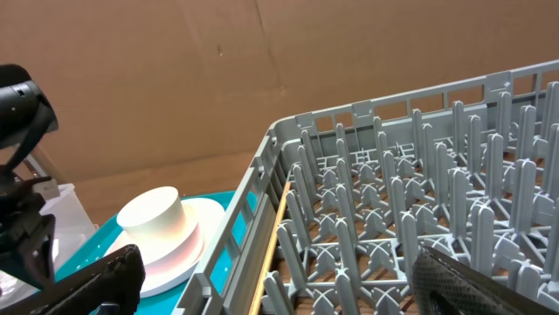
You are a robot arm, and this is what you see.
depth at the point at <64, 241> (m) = 0.46
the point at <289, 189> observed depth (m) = 0.42
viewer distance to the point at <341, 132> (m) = 0.47
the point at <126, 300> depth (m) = 0.09
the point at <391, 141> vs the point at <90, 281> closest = point at <90, 281>
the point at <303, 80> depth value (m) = 0.57
